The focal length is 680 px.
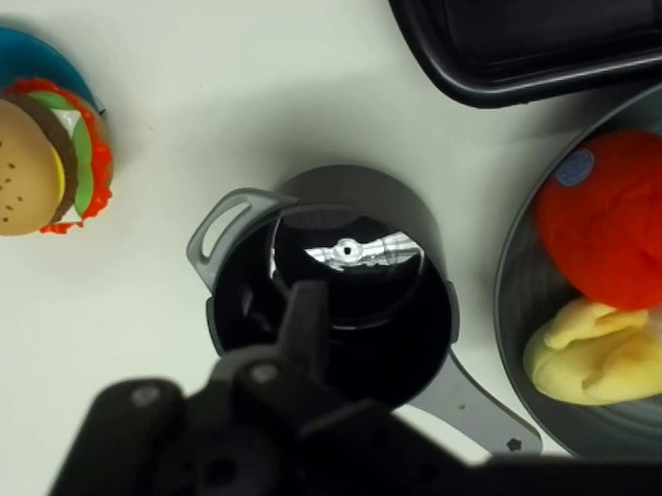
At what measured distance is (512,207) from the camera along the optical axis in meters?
0.366

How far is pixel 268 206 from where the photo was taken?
1.006ft

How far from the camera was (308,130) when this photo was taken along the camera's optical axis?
0.361m

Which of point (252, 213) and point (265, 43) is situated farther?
point (265, 43)

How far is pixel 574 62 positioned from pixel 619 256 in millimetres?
94

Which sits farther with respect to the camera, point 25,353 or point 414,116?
point 25,353

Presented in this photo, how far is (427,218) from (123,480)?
27.6cm

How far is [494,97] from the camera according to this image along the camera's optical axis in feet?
1.035

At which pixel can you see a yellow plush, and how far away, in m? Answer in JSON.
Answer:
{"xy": [605, 360], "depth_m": 0.327}

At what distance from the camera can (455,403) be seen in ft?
1.089

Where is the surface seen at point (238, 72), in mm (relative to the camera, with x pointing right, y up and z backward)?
(-48, 91, -353)

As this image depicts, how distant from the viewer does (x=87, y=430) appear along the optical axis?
0.104m

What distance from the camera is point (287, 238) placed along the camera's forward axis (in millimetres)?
384

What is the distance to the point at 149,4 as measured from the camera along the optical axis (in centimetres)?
34.4

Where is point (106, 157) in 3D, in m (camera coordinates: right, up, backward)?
(-0.113, 0.046, -0.353)

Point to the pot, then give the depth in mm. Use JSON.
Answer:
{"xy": [355, 179], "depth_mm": 337}

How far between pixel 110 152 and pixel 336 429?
0.955 feet

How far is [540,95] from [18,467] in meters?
0.420

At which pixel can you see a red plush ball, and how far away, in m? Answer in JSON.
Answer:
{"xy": [628, 220], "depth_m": 0.283}

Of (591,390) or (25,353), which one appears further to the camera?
(25,353)
